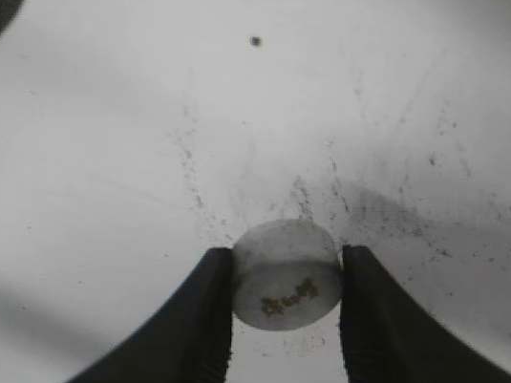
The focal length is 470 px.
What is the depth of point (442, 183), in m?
0.13
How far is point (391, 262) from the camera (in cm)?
14.6
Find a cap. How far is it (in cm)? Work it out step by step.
Position in the image: (287, 274)
Endpoints: (287, 219), (287, 330)
Span in pixels = 330 - 219 = 111 px
Actual span ≈ 2.8 cm
Distance = focal length · actual span / span in pixels = 470 · 2.8 / 111 = 11.9 cm
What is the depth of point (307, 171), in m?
0.14
